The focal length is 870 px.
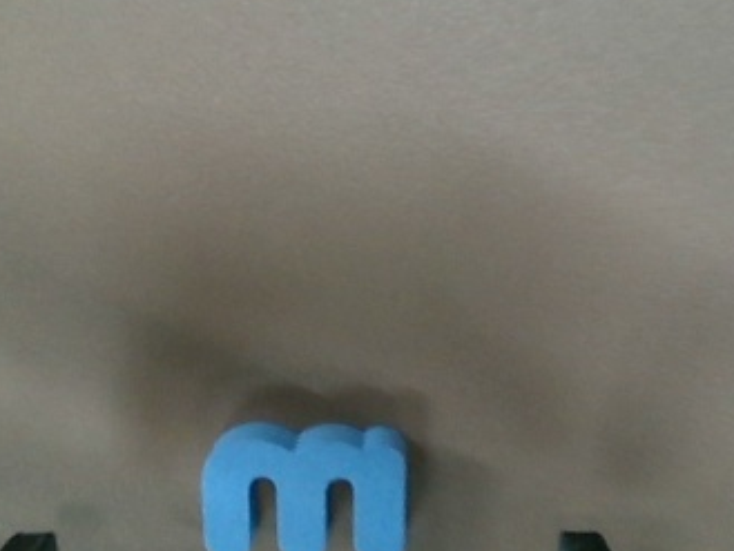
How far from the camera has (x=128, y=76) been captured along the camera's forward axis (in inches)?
5.68

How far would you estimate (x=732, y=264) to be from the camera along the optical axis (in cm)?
15.0

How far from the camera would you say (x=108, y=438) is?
0.161 metres

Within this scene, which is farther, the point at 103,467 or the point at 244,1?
the point at 103,467

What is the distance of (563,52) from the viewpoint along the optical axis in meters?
0.142

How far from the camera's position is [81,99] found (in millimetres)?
145

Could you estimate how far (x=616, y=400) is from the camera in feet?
0.515

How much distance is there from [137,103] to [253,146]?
2.1cm

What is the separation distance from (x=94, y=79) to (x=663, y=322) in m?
0.107

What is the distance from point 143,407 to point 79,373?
0.043ft

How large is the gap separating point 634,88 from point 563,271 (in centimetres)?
3.3

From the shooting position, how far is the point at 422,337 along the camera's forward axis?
0.508 feet

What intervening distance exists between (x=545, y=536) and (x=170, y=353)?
7.7 cm

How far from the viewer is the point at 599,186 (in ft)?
0.483

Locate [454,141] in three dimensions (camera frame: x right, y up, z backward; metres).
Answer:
(0.015, 0.023, -0.146)

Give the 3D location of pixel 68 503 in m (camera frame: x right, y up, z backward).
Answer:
(-0.056, -0.043, -0.165)

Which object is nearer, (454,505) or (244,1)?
(244,1)

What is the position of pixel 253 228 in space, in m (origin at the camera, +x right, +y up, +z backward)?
(-0.020, 0.008, -0.150)

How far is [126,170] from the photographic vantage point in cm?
14.8

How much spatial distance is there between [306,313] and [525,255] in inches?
1.56
